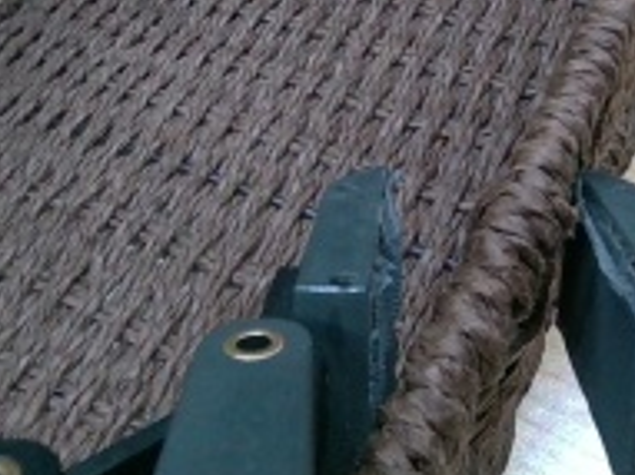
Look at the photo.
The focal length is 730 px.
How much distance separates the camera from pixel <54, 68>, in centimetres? 27.7 centimetres
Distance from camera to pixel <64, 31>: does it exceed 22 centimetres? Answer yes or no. yes
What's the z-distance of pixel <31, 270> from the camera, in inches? 9.0 inches
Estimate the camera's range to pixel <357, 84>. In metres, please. 0.242 metres
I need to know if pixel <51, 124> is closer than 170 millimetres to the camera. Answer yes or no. no
